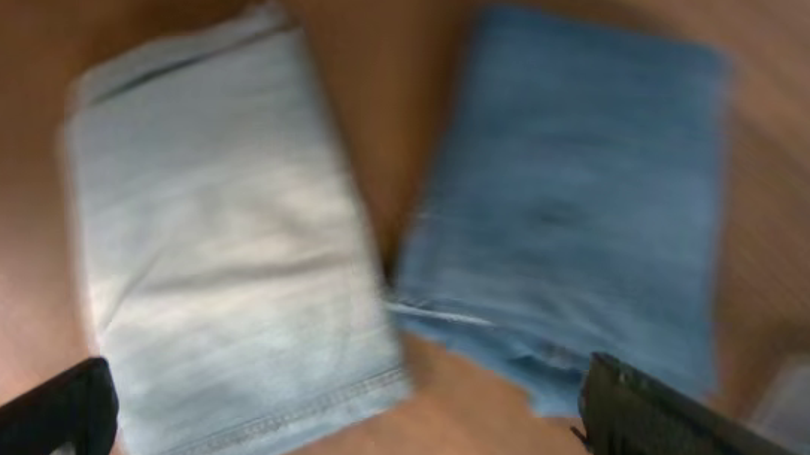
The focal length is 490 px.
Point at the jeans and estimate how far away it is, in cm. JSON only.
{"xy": [233, 285], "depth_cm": 27.1}
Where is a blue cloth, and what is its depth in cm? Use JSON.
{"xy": [557, 263], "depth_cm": 27.2}
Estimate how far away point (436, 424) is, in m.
0.311
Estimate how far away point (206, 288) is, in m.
0.267
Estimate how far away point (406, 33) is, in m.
0.353
